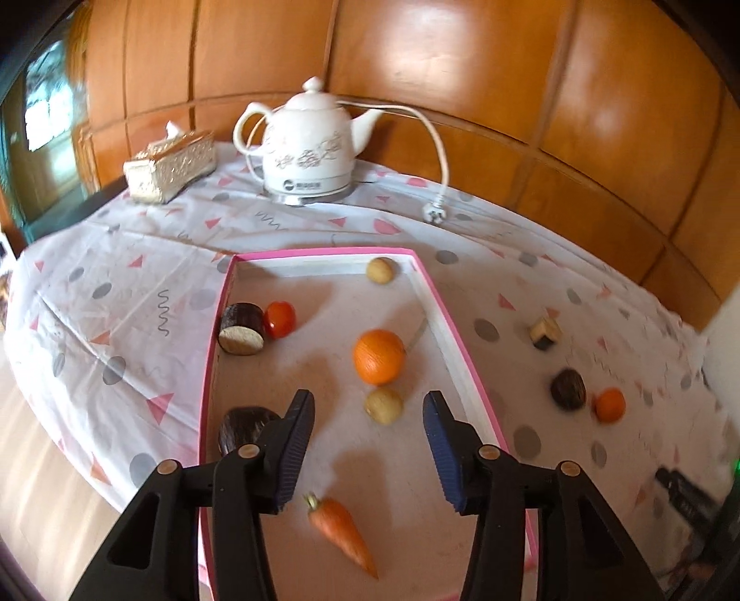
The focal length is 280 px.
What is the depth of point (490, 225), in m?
0.425
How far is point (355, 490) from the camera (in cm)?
15.5
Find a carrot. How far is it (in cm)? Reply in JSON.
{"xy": [329, 516], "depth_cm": 12.6}
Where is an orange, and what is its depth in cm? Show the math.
Location: (379, 353)
Edges: (353, 357), (405, 357)
Size in the image = 405 - 353 = 52 px
Actual size ≈ 3.6 cm
Depth = focal length × actual size / size in the image = 280 × 3.6 / 52 = 19.4 cm
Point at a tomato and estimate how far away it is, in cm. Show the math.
Location: (278, 314)
Edges: (278, 301), (281, 337)
Size in the image = √((281 - 278)² + (337 - 301)²) = 36 px
Actual size ≈ 2.8 cm
Depth = focal length × actual size / size in the image = 280 × 2.8 / 36 = 21.8 cm
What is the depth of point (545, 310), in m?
0.315
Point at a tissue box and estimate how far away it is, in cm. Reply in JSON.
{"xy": [160, 169], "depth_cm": 33.3}
